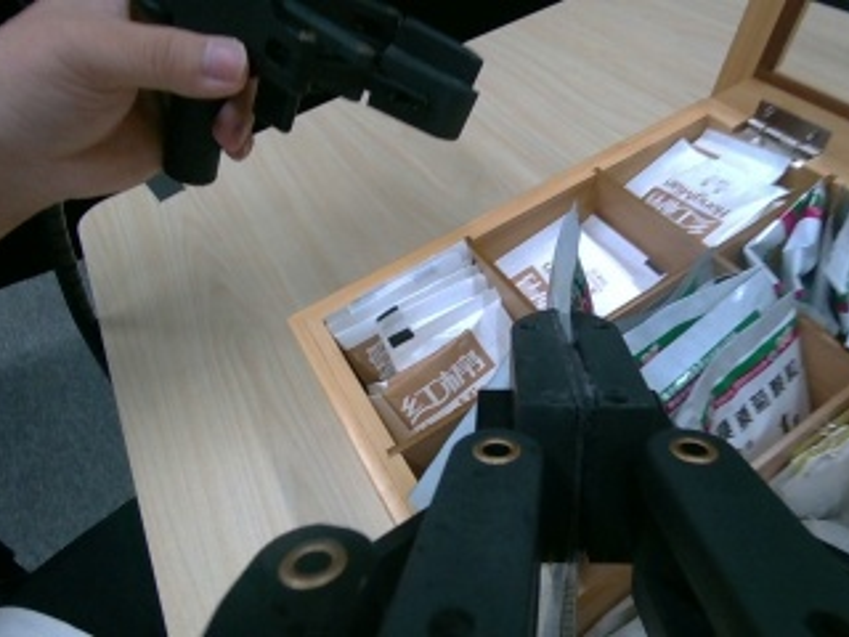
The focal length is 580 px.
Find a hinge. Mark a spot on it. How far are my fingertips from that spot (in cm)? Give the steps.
Where the fingertips would meet: pixel (553, 351), depth: about 11.2 cm
Hinge: pixel (781, 128), depth: about 26.4 cm
Ahead = object depth - fingertip depth = 26.4 - 11.2 = 15.2 cm
Right of the fingertips: about 11.7 cm
Down from the fingertips: about -9.4 cm
Distance = sqrt(ahead^2 + right^2 + down^2) = sqrt(15.2^2 + 11.7^2 + (-9.4)^2) = 21.4 cm
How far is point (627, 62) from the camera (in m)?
0.47
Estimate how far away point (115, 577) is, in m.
0.33
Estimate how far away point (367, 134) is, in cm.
44.5
